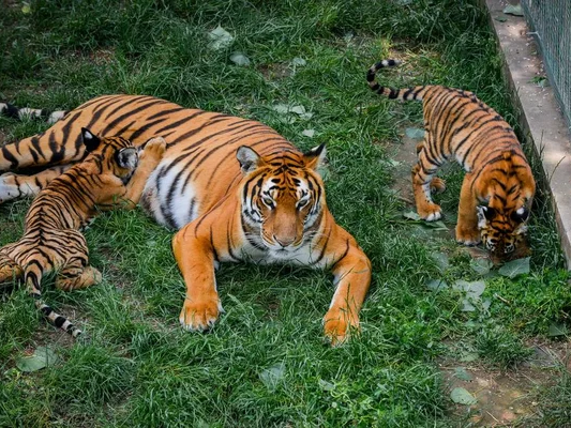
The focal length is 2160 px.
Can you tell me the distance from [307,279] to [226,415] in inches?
82.8

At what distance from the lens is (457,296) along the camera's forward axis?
1204cm

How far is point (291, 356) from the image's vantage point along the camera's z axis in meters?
10.8

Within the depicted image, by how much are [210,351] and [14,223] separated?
289 centimetres

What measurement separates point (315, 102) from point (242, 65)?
0.99m

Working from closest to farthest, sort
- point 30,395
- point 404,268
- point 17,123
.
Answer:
point 30,395, point 404,268, point 17,123

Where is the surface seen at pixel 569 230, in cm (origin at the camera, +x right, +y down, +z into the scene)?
(158, 9, 1200)

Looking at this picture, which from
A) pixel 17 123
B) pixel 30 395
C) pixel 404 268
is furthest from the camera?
pixel 17 123

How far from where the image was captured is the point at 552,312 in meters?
11.5

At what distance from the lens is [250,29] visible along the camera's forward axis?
57.0 ft

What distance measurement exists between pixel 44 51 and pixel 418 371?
734 centimetres

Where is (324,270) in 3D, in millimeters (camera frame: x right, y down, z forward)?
(218, 318, 12233)

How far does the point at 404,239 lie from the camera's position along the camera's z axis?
511 inches

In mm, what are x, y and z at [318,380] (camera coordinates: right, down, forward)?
(161, 806, 10468)

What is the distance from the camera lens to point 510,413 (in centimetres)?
1038

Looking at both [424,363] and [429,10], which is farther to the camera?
[429,10]

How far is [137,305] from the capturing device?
472 inches

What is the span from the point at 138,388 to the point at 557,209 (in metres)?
3.10

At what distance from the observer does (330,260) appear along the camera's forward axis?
1214cm

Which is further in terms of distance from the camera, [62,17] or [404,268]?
[62,17]

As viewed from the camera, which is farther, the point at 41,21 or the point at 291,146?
the point at 41,21

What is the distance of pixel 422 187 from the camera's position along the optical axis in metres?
13.7

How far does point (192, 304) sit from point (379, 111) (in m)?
4.53
